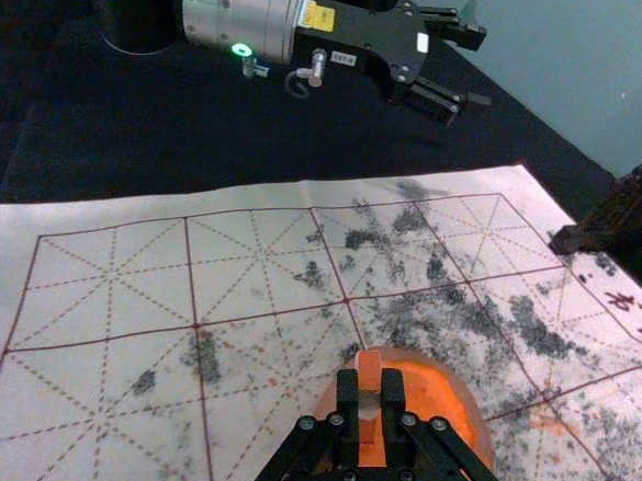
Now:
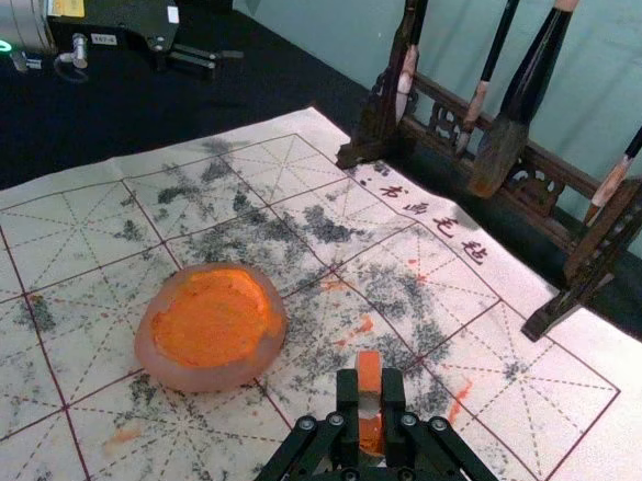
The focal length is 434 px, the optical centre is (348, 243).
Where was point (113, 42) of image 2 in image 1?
[351, 62]
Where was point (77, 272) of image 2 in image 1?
[251, 313]
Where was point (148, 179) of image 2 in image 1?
[337, 213]
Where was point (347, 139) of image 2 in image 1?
[562, 215]
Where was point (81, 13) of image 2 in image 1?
[329, 28]
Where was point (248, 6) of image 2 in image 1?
hidden
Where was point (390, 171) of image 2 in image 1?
[616, 270]
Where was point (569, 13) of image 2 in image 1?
out of view
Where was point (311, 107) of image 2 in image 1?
[520, 165]
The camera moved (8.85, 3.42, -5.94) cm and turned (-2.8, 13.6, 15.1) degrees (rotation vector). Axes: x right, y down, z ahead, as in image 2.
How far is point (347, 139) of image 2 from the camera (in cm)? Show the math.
Same point in image 1: (562, 215)
Lens distortion: small
Corrected for the turn = (562, 215) rotated by (2.8, -13.6, -15.1) degrees = (432, 159)
Parallax in x = 432 - 347 = 85 px
Pixels from centre = 432 - 348 = 84 px
Depth = (focal length * move right - pixels from centre * move ahead) / parallax = (434 * 8.85 - 84 * (-5.94)) / 85 = (3840.9 - (-498.96)) / 85 = 4339.86 / 85 = 51.1 cm
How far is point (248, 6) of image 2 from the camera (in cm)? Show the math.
Same point in image 1: hidden, so can't triangulate
Depth by eye ≈ 79.0 cm
